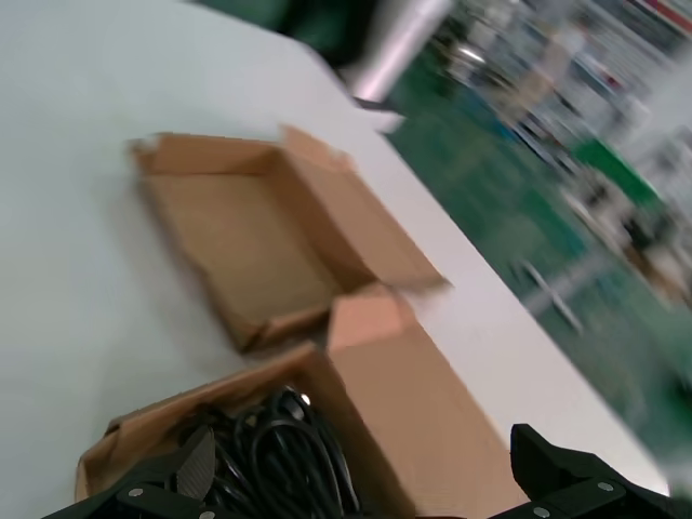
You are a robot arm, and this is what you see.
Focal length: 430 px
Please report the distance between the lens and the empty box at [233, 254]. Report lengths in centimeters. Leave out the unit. 45.8
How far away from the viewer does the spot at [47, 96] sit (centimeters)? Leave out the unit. 46.3
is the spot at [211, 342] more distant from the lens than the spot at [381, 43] No
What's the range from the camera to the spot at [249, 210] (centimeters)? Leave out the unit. 51.8
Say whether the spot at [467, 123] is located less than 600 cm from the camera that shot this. Yes
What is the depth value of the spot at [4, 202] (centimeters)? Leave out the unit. 36.0
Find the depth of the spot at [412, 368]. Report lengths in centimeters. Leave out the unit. 47.0
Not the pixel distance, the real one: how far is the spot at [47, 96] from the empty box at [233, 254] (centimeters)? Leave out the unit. 27.3
